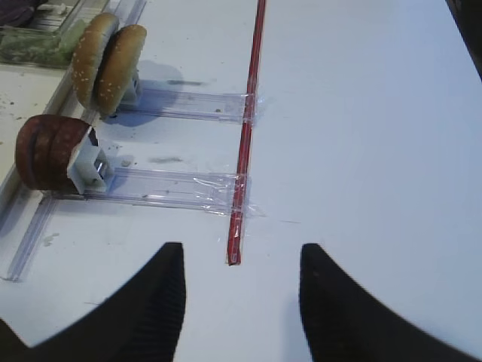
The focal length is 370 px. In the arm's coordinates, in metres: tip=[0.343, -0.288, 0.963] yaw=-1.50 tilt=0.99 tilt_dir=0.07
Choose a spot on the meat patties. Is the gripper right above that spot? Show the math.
Meat patties: pixel (50, 150)
Going straight down, the gripper lands at: (241, 338)
Error right in the picture ≈ -0.135 m
Error up in the picture ≈ 0.112 m
Picture right, in the arm's axes = (cos(yaw), sin(yaw)) = (cos(-1.50), sin(-1.50)) = (0.071, -0.997)
Picture up, in the arm's axes = (-sin(yaw), cos(yaw)) = (0.997, 0.071)
Move = error right × picture right + error up × picture up = -0.135 × (0.071, -0.997) + 0.112 × (0.997, 0.071) = (0.102, 0.143) m
Goal = tip + move = (0.343, -0.288) + (0.102, 0.143) = (0.445, -0.145) m
Length of the move = √(0.102² + 0.143²) = 0.176 m
Lined up (within 0.02 m)? 0.176 ≥ 0.02, so no
